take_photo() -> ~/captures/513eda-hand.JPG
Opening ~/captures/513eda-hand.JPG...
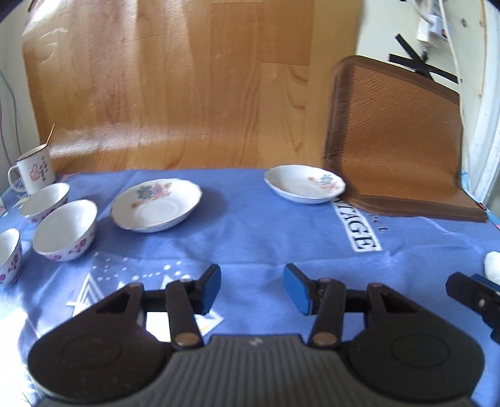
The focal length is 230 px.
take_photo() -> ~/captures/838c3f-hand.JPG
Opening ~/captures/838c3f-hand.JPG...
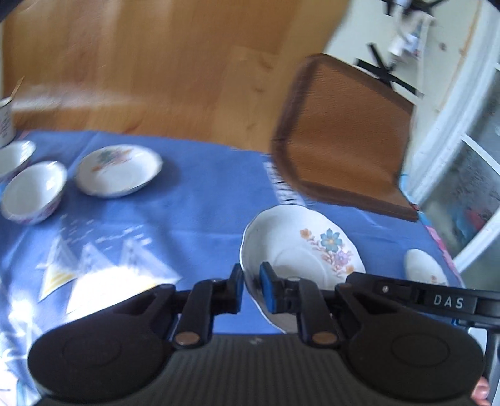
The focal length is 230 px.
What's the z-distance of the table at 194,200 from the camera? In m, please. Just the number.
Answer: 0.282
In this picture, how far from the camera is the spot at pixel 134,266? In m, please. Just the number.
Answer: 0.193
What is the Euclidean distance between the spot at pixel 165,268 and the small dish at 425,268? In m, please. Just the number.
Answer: 0.368
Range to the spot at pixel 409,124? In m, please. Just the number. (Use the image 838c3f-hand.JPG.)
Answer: 0.460
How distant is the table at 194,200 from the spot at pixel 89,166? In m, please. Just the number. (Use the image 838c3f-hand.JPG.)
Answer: 0.159
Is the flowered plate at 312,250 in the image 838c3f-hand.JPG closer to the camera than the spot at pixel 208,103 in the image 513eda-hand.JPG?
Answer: Yes.
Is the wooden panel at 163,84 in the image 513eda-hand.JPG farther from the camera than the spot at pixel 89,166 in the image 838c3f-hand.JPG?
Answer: Yes.
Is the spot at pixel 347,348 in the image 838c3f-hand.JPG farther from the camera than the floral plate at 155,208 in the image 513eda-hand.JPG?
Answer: No.
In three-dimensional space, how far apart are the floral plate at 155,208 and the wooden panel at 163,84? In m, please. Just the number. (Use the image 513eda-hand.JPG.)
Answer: 0.255
